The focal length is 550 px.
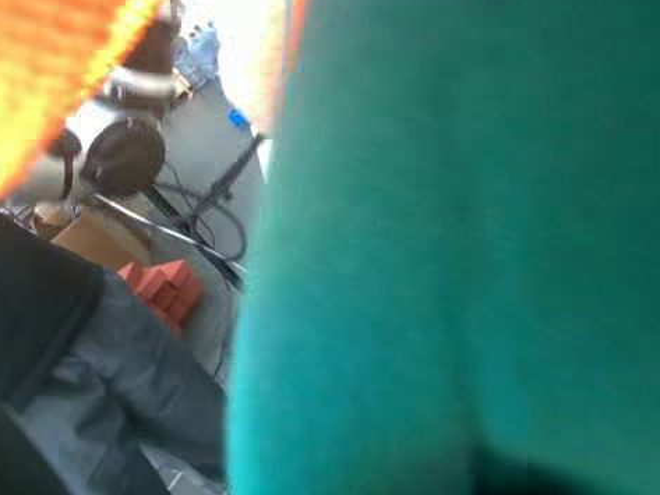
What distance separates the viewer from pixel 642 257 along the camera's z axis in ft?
0.170

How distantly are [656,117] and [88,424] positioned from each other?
74.8cm

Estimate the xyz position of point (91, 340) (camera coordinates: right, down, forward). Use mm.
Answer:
(-307, 121, 707)

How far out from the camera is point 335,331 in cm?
5.7

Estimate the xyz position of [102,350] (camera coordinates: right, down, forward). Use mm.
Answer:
(-298, 136, 718)

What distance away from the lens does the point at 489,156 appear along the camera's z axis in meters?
0.054

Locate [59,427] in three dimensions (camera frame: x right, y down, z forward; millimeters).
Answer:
(-321, 214, 646)

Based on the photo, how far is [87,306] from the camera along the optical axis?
2.324ft

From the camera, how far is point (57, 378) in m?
0.659

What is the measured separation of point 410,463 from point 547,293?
0.077 feet

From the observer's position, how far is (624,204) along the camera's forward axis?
0.171 ft

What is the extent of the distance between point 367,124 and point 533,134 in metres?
0.016

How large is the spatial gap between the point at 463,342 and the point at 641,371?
0.017 m

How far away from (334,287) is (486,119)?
0.022 metres

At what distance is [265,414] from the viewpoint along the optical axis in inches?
2.34

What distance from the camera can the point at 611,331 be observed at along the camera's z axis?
5.3 centimetres

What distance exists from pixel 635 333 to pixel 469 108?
27 millimetres

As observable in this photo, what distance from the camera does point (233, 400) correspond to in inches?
2.45
